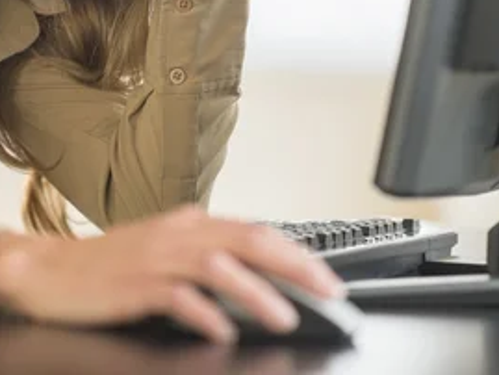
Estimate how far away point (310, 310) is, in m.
0.75
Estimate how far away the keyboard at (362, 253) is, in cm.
117.5
